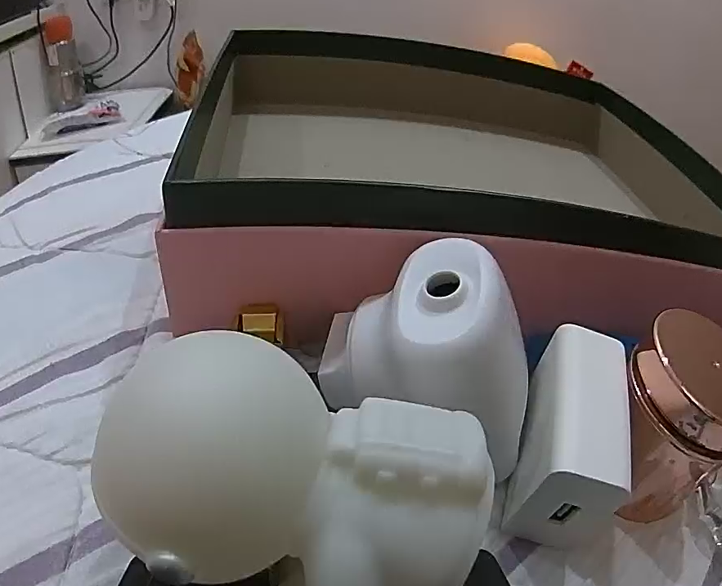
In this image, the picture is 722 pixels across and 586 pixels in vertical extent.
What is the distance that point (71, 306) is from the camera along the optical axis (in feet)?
0.53

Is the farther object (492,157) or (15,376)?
(492,157)

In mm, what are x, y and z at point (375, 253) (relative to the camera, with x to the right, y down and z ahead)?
(4, -12, 148)

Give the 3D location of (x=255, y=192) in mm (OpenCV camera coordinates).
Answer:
(-28, -28, 134)

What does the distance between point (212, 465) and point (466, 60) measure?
1.128 feet

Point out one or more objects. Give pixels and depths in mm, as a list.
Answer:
- rose-gold lidded jar (686, 413): 108 mm
- white charger (568, 436): 108 mm

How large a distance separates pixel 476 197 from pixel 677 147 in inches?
8.85

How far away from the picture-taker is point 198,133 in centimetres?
17.2

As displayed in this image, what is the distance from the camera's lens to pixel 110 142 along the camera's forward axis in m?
0.28

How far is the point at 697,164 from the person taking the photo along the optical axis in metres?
0.25

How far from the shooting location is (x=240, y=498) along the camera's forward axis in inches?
2.65

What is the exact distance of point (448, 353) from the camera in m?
0.11

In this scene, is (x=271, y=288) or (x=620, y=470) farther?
(x=271, y=288)

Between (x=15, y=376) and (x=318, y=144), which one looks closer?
(x=15, y=376)

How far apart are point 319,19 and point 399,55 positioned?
99.1cm

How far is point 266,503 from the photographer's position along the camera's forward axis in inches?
2.71

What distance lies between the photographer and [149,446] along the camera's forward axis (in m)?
0.07

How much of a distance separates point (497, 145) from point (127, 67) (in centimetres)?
119.6
